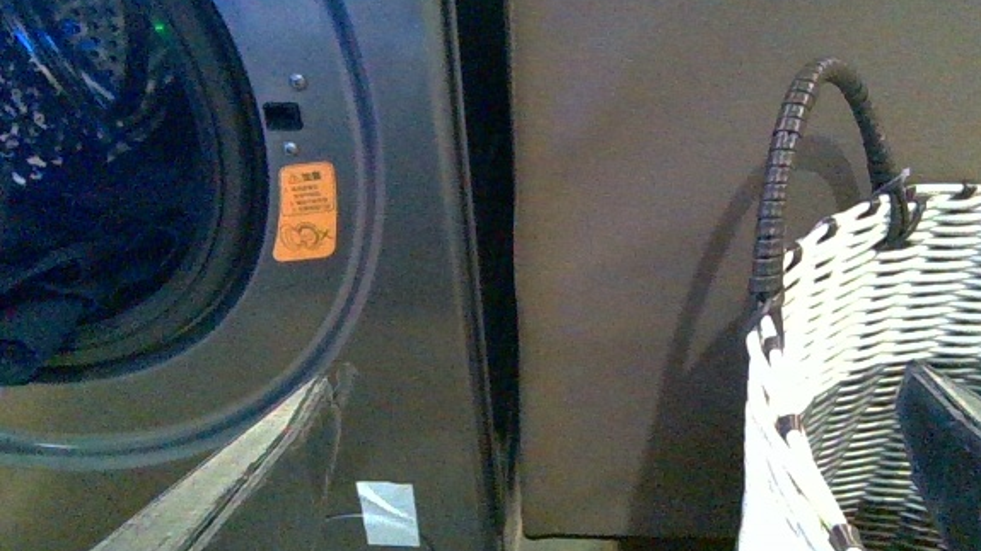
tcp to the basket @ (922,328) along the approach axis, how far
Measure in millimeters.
approx. 249 mm

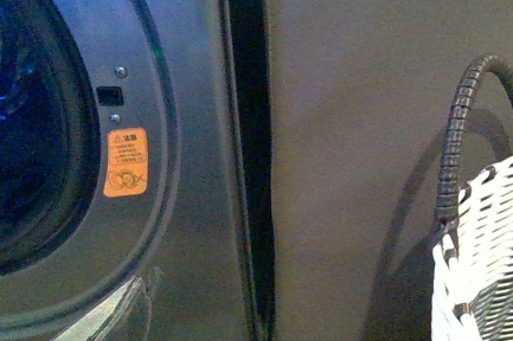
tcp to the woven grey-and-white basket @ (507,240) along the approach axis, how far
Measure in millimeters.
approx. 229 mm

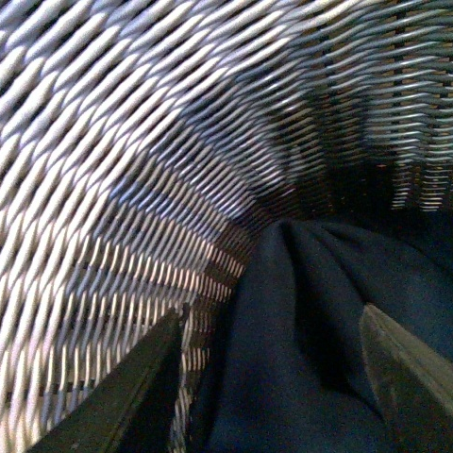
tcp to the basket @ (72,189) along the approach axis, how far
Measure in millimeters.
approx. 106 mm

